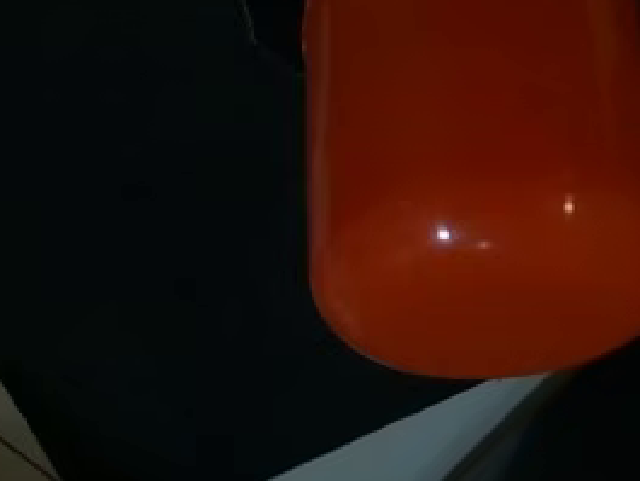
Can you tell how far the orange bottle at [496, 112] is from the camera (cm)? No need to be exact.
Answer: 6 cm
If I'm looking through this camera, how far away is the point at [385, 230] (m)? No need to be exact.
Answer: 0.06 m
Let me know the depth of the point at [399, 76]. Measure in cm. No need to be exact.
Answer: 6 cm
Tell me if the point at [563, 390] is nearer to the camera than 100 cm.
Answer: yes
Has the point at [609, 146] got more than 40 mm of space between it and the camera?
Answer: yes
